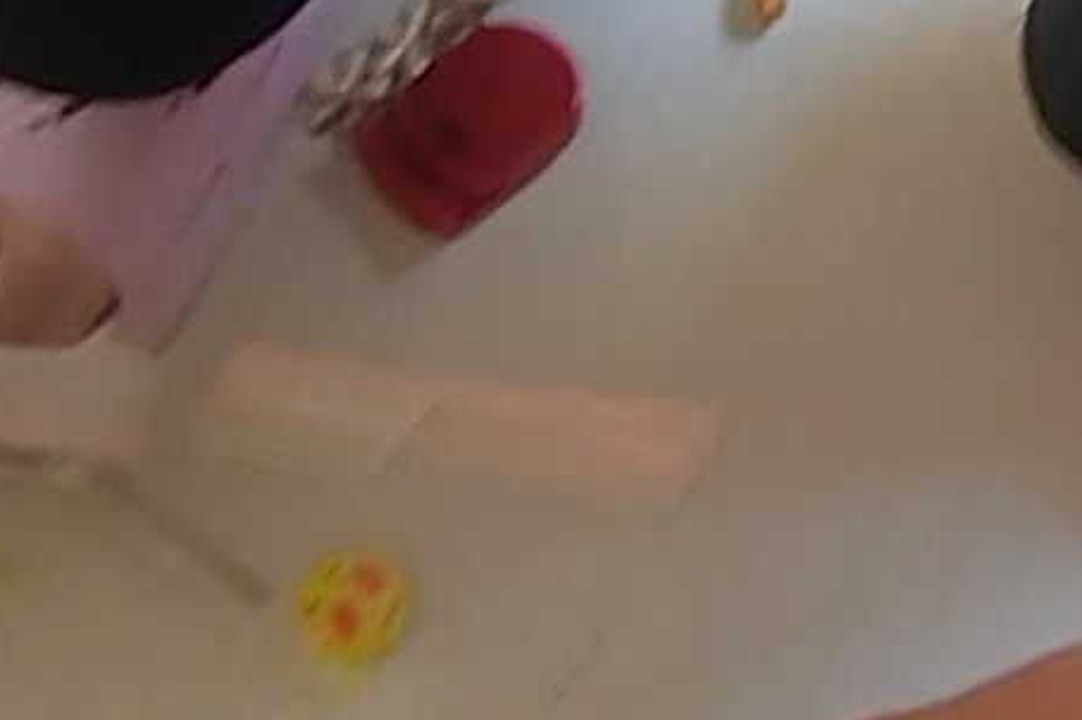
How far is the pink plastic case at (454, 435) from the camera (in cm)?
38.3
